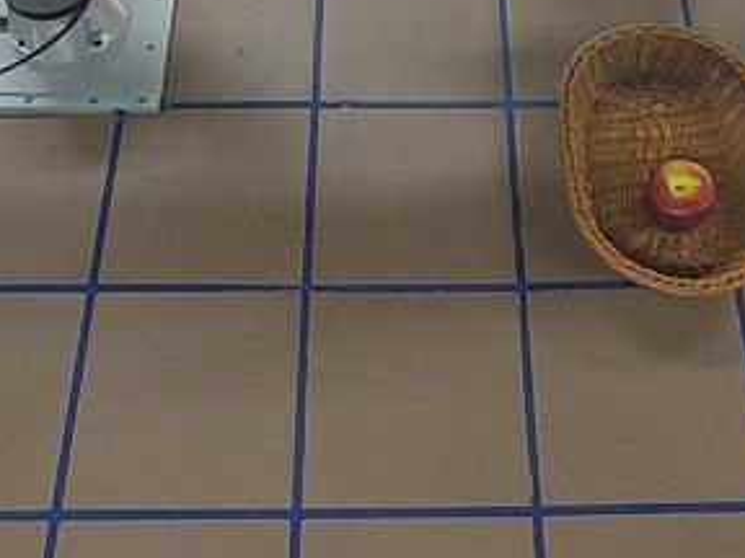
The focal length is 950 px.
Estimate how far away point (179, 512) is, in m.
0.948
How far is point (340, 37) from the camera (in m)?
1.230
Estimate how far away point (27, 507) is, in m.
0.949
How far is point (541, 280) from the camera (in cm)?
106.3
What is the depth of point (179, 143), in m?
1.154
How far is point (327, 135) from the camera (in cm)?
115.6
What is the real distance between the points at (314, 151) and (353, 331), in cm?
23.2
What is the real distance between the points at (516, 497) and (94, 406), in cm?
44.6
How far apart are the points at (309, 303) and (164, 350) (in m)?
0.162
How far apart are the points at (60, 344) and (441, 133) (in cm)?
49.3
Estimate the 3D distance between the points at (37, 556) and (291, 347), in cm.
31.3
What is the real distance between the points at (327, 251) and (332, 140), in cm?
14.5
